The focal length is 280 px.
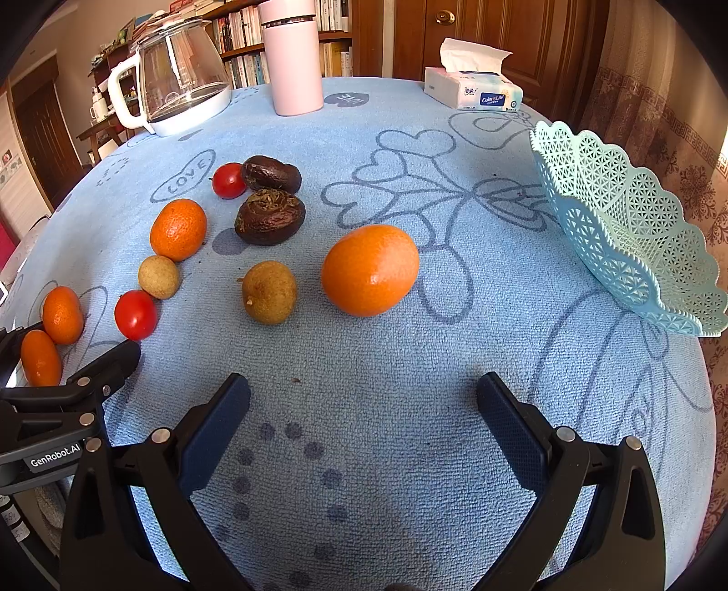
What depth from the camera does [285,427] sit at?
0.101 m

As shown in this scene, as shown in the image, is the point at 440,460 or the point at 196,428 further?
the point at 440,460

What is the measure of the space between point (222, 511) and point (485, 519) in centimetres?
10.3

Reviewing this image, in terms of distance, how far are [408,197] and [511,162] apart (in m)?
0.131

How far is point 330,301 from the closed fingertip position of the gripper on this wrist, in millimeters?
39

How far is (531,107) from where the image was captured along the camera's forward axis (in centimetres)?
76.6

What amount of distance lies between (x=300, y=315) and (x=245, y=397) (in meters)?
0.046

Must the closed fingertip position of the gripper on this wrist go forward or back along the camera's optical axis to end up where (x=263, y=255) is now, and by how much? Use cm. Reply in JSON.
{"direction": "forward", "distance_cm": 2.5}

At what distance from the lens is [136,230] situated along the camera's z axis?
0.173m

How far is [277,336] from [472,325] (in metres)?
0.091

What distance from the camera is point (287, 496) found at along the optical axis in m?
0.083

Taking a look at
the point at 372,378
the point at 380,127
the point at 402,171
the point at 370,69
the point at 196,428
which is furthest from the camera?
the point at 370,69

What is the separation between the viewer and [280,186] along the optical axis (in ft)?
0.536

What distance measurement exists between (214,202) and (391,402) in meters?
0.188

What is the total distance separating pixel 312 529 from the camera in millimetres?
75

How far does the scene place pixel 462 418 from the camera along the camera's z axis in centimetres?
10.1

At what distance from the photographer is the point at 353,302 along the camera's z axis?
0.113m

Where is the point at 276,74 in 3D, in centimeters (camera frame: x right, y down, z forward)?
(-10.0, -26.5, 24.2)

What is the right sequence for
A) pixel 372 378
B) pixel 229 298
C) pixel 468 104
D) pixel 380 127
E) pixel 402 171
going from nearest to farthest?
pixel 372 378 < pixel 229 298 < pixel 402 171 < pixel 380 127 < pixel 468 104

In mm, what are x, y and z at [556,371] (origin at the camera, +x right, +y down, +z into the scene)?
(96, 36, 109)

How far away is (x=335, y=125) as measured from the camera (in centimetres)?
25.3

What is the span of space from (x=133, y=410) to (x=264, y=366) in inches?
3.07

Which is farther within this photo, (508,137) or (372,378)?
(508,137)

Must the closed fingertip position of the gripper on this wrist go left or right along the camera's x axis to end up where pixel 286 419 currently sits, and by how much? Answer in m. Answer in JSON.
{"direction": "left", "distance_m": 0.031}

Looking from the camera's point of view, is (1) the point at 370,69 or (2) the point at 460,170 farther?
(1) the point at 370,69

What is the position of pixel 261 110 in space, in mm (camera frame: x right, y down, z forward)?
(-136, -258, 304)

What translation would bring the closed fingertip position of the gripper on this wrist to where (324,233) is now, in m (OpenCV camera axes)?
(-0.023, -0.075, 0.032)
